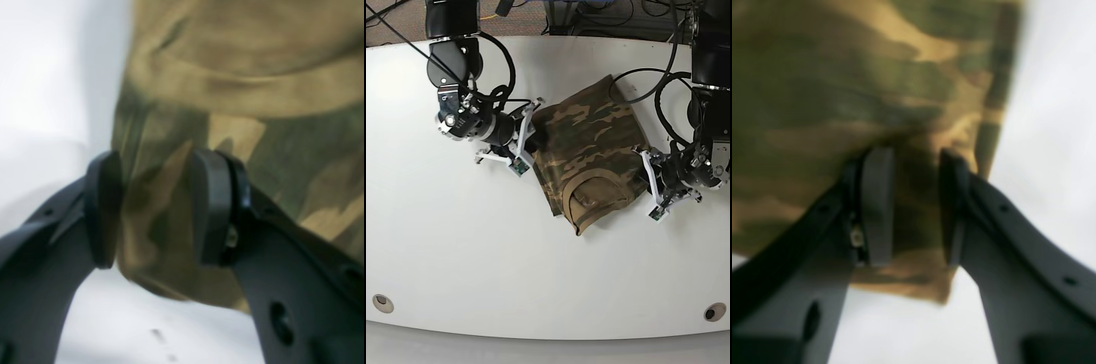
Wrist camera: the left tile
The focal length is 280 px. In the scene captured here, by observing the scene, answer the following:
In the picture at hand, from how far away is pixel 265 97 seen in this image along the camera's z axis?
5.37 inches

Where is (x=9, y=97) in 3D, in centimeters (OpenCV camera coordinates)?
(-9.4, -4.6, 14.3)

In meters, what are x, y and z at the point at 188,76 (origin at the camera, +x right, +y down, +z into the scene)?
(0.003, -0.050, 0.131)

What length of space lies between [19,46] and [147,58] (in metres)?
0.073

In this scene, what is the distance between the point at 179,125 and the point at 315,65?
0.075 meters

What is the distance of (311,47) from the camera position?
138 millimetres

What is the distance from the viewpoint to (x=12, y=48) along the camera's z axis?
5.55 inches

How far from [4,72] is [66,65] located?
0.112ft

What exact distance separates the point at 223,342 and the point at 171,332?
0.096 ft

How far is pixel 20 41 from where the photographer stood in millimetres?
141

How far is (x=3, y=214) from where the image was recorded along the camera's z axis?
0.148m

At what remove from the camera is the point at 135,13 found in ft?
0.453

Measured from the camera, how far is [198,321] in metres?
0.153

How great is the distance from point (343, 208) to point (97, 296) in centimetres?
13.8

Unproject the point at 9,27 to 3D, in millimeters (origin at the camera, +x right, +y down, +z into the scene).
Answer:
(-92, -82, 140)

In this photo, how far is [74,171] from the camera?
147 mm

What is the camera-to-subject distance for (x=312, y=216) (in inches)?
5.48

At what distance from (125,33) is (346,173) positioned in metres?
0.132
